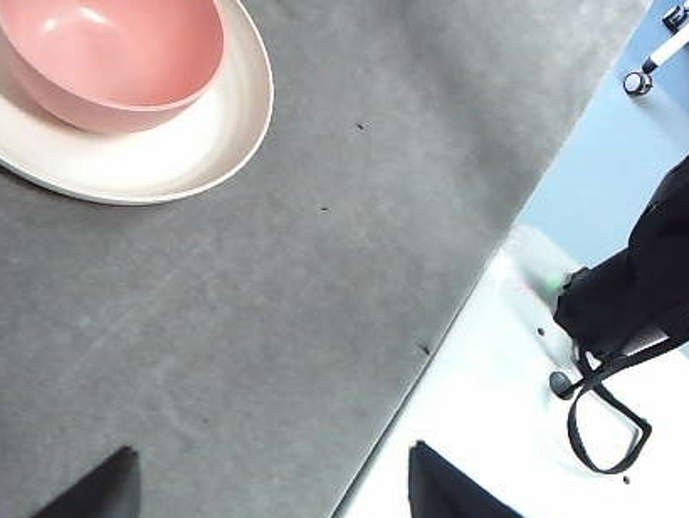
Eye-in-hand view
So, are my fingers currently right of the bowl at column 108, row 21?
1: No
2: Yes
2: Yes
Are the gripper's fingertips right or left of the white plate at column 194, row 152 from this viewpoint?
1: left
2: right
2: right
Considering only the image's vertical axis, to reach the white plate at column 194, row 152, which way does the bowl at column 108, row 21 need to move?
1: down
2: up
1: down
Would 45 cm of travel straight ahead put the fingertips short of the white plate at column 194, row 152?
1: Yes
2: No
2: No
